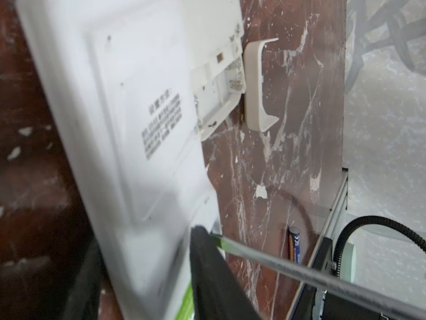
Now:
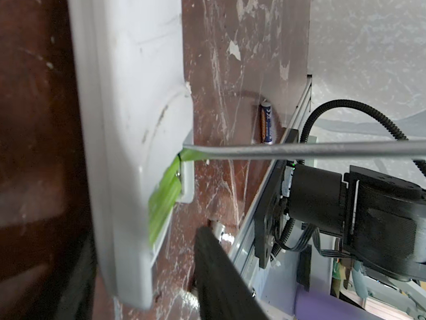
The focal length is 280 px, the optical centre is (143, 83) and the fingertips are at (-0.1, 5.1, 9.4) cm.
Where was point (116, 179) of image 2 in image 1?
out of view
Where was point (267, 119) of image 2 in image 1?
[294, 245]
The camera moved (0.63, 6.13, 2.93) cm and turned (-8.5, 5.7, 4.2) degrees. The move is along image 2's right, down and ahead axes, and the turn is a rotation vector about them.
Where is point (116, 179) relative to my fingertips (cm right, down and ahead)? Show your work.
Same point in image 1: out of view, so can't triangulate
Depth ≈ 7.7 cm
Right of the camera = (x − centre x) × depth / focal length = (116 − 143) × 7.7 / 280 = -0.7 cm
Down from the camera = (y − centre y) × depth / focal length = (179 − 83) × 7.7 / 280 = 2.6 cm
From the fingertips = (right, down, depth) − fingertips = (-0.7, 2.6, 7.7) − (-0.1, 5.1, 9.4) = (-0.6, -2.5, -1.7) cm
Between the fingers? no
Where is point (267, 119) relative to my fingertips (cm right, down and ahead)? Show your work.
Same point in image 1: (294, 245)
Lens distortion: small, but non-square pixels can throw off triangulation
Depth ≈ 27.4 cm
Right of the camera ≈ 12.0 cm
Down from the camera ≈ 3.3 cm
From the fingertips = (right, down, depth) − fingertips = (12.0, 3.3, 27.4) − (-0.1, 5.1, 9.4) = (12.1, -1.8, 18.0) cm
Between the fingers? no
